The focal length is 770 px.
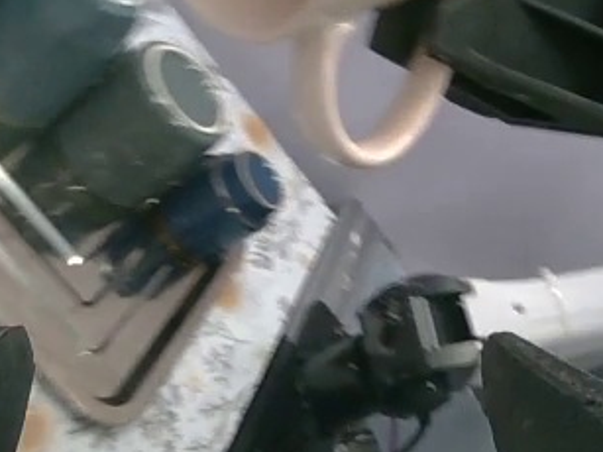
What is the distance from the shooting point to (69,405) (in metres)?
0.429

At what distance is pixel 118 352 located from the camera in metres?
0.477

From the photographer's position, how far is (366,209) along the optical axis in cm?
85.7

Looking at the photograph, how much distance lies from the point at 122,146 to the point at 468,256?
474 millimetres

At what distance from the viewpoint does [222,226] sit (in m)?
0.549

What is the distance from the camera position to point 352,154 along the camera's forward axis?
0.197 metres

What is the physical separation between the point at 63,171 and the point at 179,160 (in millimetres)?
80

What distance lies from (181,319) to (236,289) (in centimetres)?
8.2

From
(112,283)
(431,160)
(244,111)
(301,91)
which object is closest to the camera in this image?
(301,91)

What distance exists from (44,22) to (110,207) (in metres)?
0.139

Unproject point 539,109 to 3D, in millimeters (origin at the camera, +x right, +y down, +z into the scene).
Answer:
(72, -35, 237)

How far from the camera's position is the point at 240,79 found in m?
0.791

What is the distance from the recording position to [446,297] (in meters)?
0.541

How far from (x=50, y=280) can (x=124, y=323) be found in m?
0.058

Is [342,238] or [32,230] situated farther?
[342,238]

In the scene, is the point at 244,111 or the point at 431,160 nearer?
the point at 244,111

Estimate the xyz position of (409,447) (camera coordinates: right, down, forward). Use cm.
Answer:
(7.6, 15.7, 54.5)

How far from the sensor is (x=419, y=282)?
0.554 meters

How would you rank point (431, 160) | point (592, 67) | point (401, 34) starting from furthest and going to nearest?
point (431, 160)
point (592, 67)
point (401, 34)

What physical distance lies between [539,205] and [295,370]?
1.150ft

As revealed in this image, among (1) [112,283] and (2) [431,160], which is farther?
(2) [431,160]

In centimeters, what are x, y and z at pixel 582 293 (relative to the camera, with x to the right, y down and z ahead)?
(19.7, 4.8, 54.9)

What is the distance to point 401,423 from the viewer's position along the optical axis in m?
0.711
